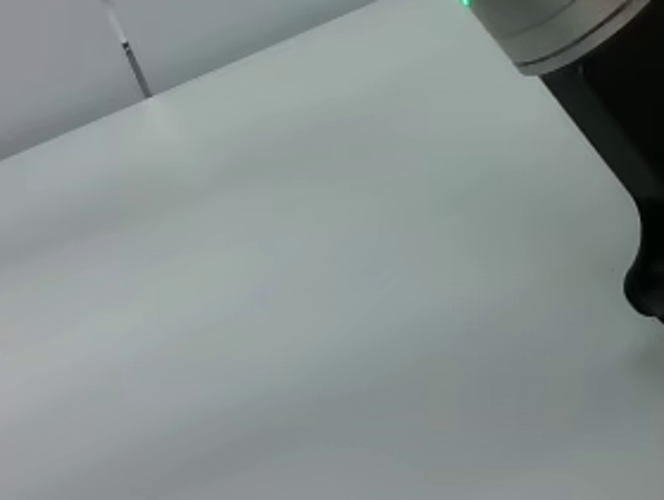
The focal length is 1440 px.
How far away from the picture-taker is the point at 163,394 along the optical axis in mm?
615

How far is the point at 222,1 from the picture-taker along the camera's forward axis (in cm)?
91.8

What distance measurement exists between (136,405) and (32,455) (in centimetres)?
4.6

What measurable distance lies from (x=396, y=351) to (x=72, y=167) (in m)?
0.34

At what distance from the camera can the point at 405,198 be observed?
0.69 meters

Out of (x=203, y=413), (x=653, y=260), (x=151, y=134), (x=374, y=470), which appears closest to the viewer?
(x=653, y=260)

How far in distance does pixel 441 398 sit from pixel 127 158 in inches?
13.90

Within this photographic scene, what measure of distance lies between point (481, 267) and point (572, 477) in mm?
149

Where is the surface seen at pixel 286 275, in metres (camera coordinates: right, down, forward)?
(-0.021, 0.011, 0.667)

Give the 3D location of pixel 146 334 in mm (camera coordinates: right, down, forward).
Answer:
(-83, 38, 661)

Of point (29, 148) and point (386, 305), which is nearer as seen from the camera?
point (386, 305)

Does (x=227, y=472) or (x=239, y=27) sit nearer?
(x=227, y=472)

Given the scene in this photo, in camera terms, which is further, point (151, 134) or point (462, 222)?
point (151, 134)

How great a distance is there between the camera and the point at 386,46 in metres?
0.86

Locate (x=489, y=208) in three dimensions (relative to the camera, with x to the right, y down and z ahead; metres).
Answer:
(0.072, -0.019, 0.658)

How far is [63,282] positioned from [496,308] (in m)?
0.25

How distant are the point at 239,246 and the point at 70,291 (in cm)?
8.8

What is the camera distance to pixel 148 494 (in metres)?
0.56

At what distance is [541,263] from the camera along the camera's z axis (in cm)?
60.4

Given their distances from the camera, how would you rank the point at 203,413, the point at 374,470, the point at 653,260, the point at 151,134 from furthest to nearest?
the point at 151,134 > the point at 203,413 > the point at 374,470 > the point at 653,260

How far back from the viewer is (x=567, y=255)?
23.74 inches

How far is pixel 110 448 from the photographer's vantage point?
0.59 meters

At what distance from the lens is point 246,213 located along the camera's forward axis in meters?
0.73
